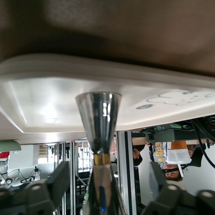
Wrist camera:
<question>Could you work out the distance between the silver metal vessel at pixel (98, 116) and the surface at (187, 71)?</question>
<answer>Looks like 7.2 cm.</answer>
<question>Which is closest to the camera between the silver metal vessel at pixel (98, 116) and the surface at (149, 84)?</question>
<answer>The surface at (149, 84), I think.</answer>
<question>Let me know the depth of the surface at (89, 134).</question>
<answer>The surface at (89, 134) sits about 14.5 cm away.</answer>
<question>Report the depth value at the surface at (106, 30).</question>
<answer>About 6.7 cm.</answer>
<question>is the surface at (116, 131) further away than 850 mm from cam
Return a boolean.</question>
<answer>false</answer>
